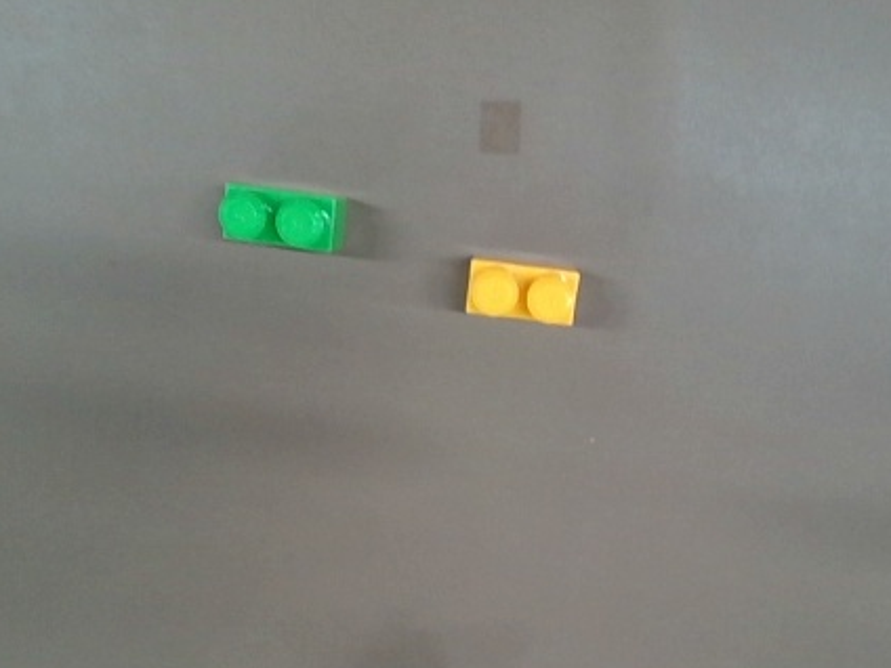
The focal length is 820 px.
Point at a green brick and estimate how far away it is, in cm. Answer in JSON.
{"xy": [257, 215], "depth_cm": 44.2}
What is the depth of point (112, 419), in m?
0.526
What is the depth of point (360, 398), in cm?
52.0
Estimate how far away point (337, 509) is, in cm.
53.8
